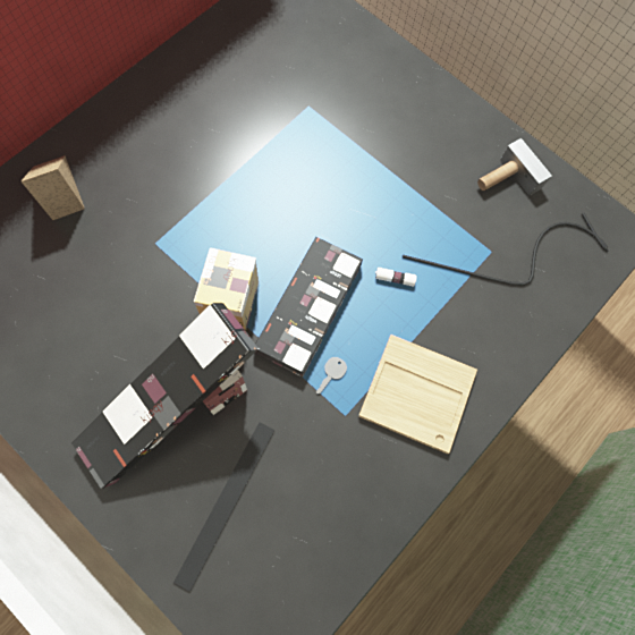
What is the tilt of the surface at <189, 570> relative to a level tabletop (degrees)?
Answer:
0
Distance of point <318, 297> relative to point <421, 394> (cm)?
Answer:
17.0
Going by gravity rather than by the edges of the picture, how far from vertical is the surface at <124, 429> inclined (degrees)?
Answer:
60
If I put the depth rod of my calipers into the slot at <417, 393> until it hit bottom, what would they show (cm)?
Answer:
0.3
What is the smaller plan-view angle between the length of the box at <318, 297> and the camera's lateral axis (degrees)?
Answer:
63
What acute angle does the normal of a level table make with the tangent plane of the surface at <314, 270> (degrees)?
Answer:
90
